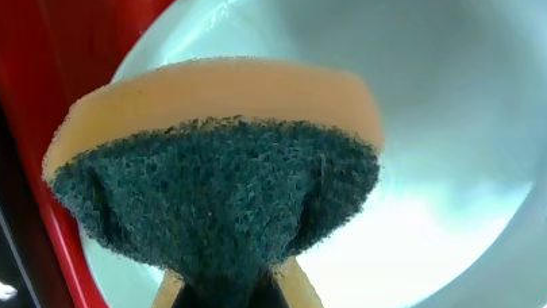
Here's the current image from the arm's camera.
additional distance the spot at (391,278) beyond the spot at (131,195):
11.5 centimeters.
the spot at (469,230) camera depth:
18.1 centimeters.
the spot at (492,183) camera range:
17.3 centimeters.
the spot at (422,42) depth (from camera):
14.2 centimeters.
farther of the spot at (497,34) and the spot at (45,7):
The spot at (497,34).
